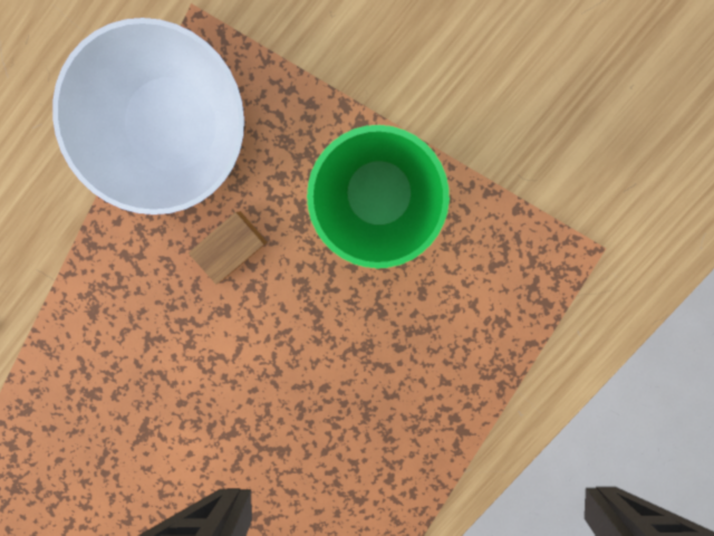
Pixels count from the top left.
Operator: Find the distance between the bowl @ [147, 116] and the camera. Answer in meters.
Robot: About 0.376 meters
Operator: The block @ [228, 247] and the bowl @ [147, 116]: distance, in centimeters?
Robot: About 10.0 centimeters
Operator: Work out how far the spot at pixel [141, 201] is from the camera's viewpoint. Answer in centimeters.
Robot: About 35.8 centimeters
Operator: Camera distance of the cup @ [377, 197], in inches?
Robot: About 14.8 inches
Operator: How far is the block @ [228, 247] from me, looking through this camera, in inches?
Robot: About 14.8 inches
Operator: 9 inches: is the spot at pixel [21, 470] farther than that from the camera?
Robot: Yes
